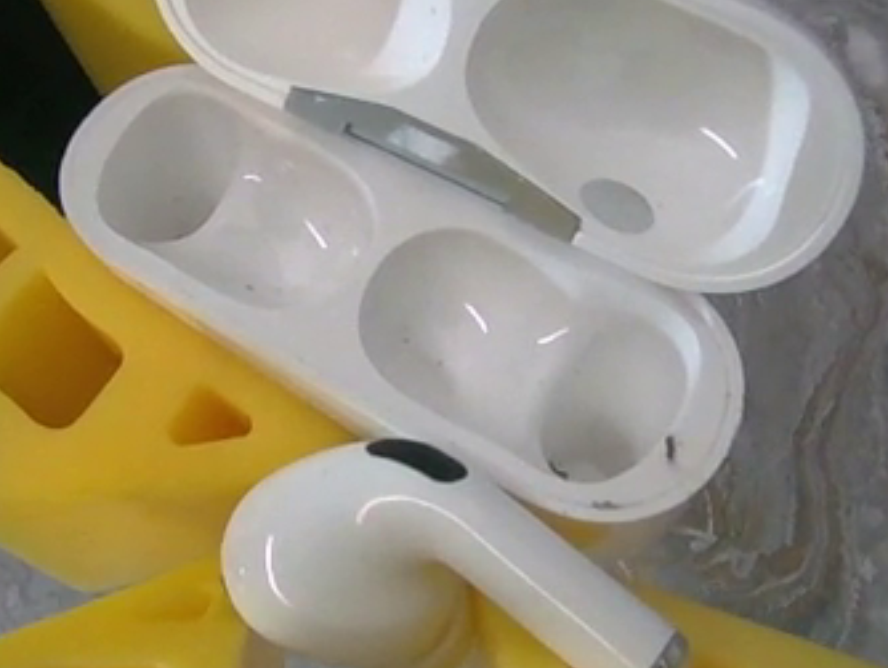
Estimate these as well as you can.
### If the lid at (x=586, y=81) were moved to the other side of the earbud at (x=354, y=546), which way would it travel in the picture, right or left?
left

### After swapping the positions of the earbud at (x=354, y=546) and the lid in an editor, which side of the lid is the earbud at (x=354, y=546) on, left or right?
right

